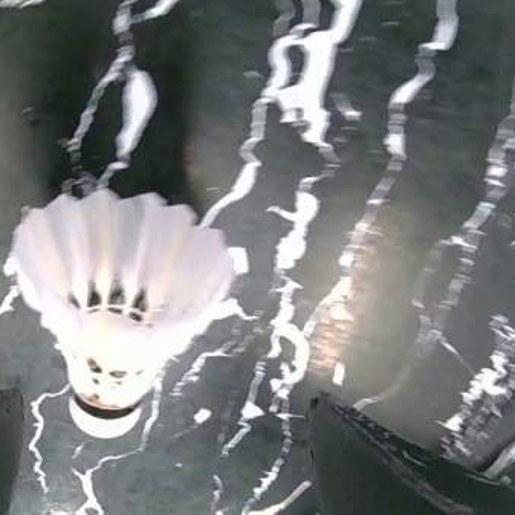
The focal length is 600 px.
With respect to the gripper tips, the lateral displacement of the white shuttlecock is 1.2cm to the left.
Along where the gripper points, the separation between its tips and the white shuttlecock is 5.1cm.
